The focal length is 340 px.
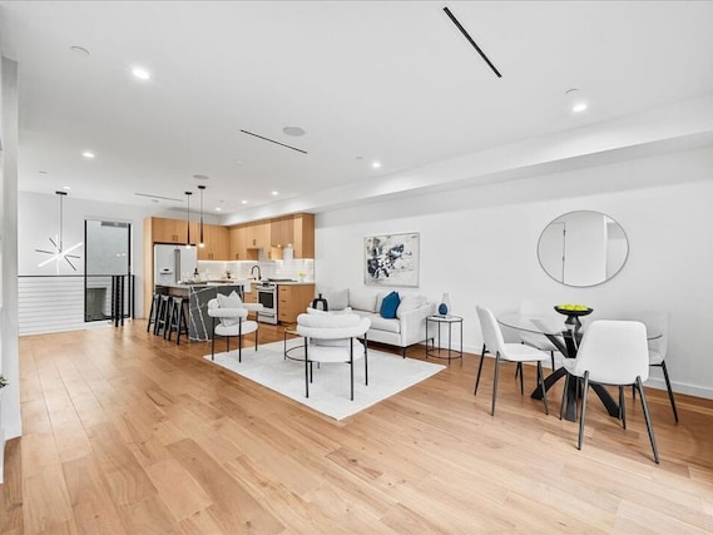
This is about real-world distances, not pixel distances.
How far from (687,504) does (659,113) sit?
326 cm

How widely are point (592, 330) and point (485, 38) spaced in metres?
2.20

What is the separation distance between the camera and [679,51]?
91.7 inches

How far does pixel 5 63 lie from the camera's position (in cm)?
272

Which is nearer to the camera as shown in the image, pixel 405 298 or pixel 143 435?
pixel 143 435

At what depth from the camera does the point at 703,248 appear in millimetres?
3293

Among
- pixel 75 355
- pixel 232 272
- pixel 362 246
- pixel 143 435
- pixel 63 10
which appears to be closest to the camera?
pixel 63 10

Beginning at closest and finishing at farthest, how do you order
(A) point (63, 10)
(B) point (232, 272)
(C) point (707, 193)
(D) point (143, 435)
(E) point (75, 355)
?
(A) point (63, 10) → (D) point (143, 435) → (C) point (707, 193) → (E) point (75, 355) → (B) point (232, 272)

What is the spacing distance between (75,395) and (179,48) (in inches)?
134

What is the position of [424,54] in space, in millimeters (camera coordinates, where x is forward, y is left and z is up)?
(2475, -504, 1569)

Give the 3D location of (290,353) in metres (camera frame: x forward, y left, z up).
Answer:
(4.64, 0.89, -1.17)

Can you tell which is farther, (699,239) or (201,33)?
(699,239)

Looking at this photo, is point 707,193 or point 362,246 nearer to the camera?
point 707,193

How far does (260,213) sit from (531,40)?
24.1ft

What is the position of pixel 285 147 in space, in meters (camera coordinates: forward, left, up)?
(4.48, 0.92, 1.57)

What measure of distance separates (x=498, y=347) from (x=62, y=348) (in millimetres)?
6387

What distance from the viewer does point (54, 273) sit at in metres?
7.74

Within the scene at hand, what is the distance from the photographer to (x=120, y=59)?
8.78ft

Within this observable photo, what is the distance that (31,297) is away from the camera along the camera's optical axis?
277 inches

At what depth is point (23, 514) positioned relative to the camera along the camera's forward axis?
6.12 feet

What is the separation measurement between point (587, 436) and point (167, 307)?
21.2 ft

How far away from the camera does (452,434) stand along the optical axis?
265cm

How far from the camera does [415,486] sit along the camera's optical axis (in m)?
2.02
